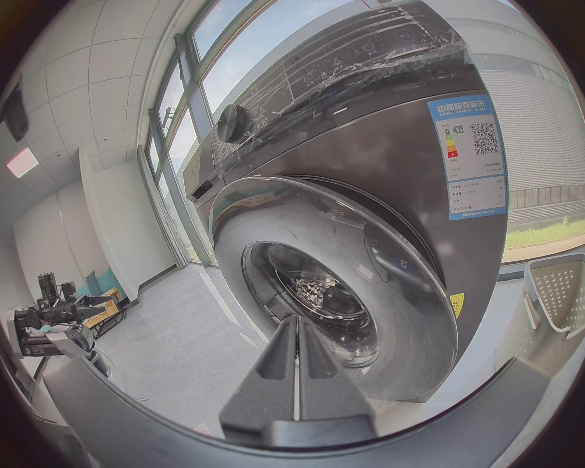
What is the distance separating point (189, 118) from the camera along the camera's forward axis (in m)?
1.275

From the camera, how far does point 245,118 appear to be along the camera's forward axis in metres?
0.182

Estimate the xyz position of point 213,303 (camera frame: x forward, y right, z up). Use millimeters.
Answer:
(1276, -723, -632)

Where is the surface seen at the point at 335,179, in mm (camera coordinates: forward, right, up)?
(163, 45, 59)

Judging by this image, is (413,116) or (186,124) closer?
(413,116)

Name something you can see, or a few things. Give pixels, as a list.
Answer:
- basket [547,298]
- door [316,305]

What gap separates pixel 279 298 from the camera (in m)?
0.403

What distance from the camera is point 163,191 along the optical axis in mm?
2660

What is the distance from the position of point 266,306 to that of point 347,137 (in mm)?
394

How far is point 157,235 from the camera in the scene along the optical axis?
2.713 meters

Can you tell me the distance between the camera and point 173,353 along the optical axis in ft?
2.453

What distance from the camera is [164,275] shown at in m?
2.704

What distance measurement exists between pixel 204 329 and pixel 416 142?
4.500 ft

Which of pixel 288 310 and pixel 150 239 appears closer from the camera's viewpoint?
pixel 288 310

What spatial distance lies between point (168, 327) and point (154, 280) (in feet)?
7.656

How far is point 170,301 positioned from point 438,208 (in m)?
2.358

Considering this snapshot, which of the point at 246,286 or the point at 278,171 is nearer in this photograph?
the point at 278,171

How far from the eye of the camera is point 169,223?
2836 millimetres
